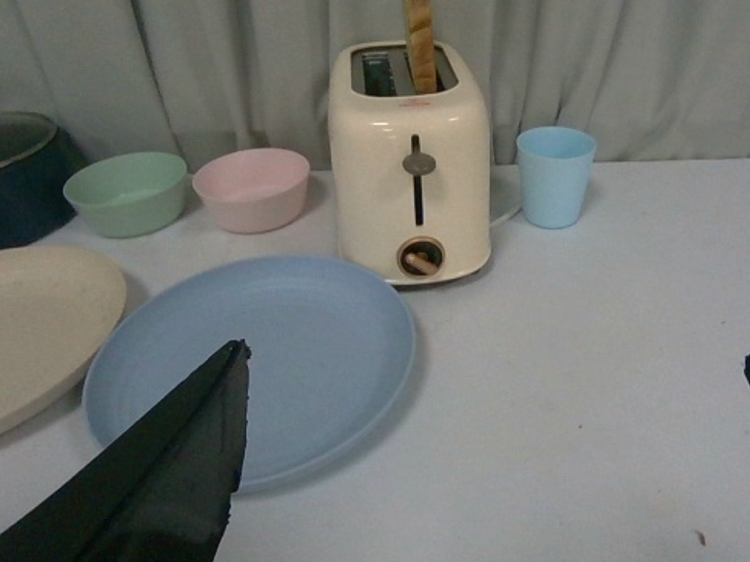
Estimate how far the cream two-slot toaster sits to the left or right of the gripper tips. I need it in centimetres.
I'd say 1.8cm left.
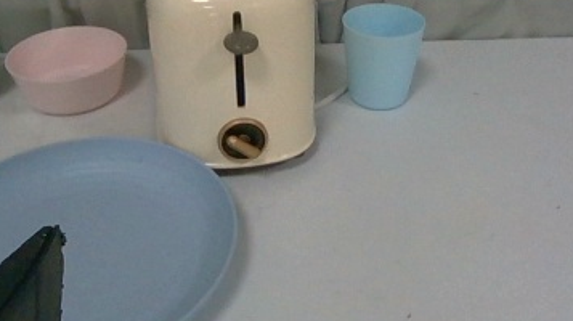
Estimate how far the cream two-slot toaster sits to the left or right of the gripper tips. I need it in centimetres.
I'd say 1.9cm left.
